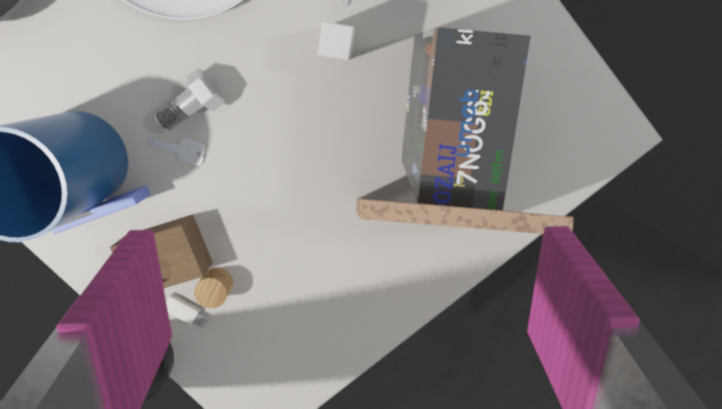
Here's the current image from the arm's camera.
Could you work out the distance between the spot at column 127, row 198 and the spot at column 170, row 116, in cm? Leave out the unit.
8.2
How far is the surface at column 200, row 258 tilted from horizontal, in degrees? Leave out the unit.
89
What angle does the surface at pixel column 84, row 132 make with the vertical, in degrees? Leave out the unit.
0
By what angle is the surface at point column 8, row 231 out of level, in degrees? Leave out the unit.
90
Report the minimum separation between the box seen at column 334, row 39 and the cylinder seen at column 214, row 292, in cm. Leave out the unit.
22.3
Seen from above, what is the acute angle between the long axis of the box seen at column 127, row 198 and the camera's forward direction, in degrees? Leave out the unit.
70
